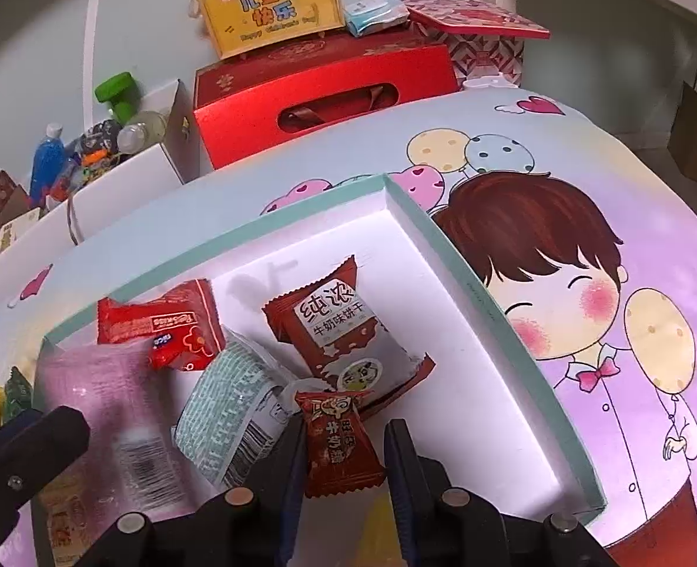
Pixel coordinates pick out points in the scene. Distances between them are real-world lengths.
How long would a straight line from the point at (227, 53) to the point at (164, 133) be?
207 mm

Which lies at the greater depth: the point at (164, 133) or the point at (311, 563)?
the point at (164, 133)

depth check: the point at (227, 53) vs the point at (213, 397), which is farther
the point at (227, 53)

